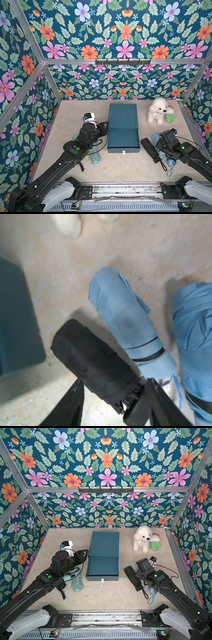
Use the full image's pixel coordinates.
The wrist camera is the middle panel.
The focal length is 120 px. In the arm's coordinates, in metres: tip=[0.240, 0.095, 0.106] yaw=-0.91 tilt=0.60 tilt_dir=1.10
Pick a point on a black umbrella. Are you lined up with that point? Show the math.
Black umbrella: pixel (94, 360)
Going straight down, the gripper lands at: (129, 355)
Offset right in the picture ≈ -0.043 m
Offset up in the picture ≈ -0.001 m
Picture right, in the arm's axes = (cos(yaw), sin(yaw)) = (cos(-0.91), sin(-0.91)) = (0.614, -0.790)
Picture up, in the arm's axes = (-sin(yaw), cos(yaw)) = (0.790, 0.614)
Move = offset right × picture right + offset up × picture up = -0.043 × (0.614, -0.790) + (-0.001) × (0.790, 0.614) = (-0.027, 0.033) m
Target = tip + move = (0.240, 0.095) + (-0.027, 0.033) = (0.213, 0.128) m
Distance to move = √((-0.027)² + 0.033²) = 0.043 m
Lined up (within 0.02 m)? 0.043 ≥ 0.02, so no
